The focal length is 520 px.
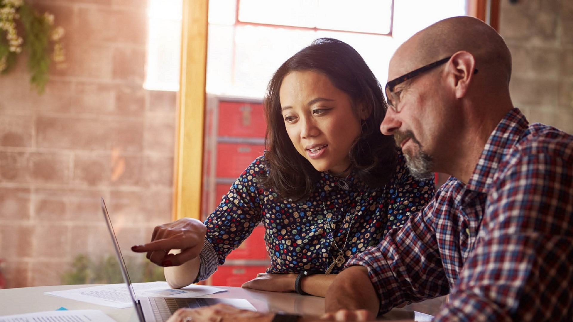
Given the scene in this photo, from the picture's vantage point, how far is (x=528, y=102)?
11.3 ft

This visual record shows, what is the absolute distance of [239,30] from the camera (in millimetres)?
3178

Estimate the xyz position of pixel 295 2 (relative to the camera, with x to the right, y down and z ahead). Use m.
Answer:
(0.06, -1.00, 3.25)

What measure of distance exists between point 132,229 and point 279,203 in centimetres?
173

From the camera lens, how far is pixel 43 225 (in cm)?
302

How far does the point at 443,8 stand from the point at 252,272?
82.8 inches

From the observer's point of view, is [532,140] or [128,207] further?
[128,207]

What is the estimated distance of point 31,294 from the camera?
1.31 m

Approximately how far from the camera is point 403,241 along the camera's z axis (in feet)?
4.09

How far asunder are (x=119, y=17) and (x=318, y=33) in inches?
47.7

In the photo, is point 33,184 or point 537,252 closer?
point 537,252

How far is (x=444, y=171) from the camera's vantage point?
1112mm

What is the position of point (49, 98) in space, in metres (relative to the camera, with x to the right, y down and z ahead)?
(-1.38, -0.36, 3.00)

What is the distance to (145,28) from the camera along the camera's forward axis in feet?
10.2

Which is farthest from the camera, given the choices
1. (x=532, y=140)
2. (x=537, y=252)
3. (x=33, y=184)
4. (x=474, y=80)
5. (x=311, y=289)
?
(x=33, y=184)

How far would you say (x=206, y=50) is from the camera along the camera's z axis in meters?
3.06

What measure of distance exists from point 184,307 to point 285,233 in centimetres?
61

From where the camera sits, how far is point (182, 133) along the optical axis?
3.04 metres

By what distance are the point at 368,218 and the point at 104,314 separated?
82 centimetres

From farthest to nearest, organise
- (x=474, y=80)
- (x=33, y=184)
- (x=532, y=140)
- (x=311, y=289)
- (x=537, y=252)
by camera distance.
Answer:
1. (x=33, y=184)
2. (x=311, y=289)
3. (x=474, y=80)
4. (x=532, y=140)
5. (x=537, y=252)

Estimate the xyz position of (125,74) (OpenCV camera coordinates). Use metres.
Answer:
(-0.96, -0.51, 3.08)

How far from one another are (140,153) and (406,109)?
229 centimetres
